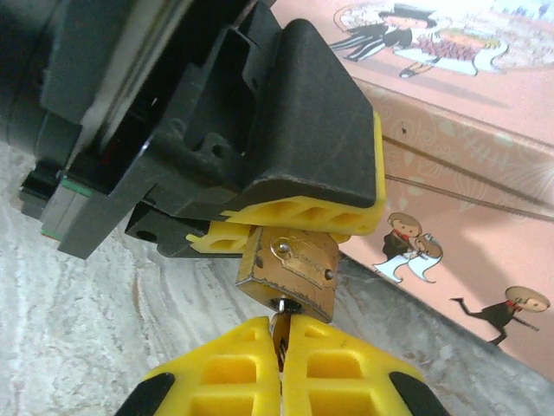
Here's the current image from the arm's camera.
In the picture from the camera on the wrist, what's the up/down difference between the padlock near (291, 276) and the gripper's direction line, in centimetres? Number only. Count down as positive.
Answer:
-1.7
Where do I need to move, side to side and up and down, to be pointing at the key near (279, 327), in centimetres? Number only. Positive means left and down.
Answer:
0.1, -0.9
